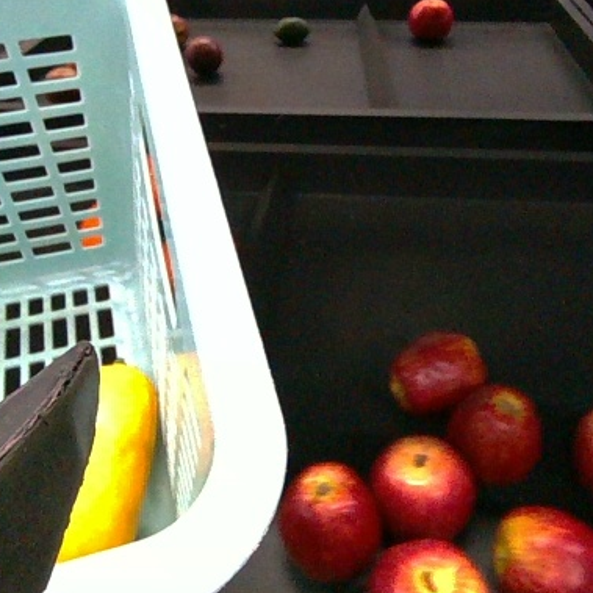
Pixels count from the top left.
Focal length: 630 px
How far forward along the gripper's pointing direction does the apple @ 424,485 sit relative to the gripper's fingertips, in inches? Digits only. 9.2
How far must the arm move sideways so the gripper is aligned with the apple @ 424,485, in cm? right by 8.4
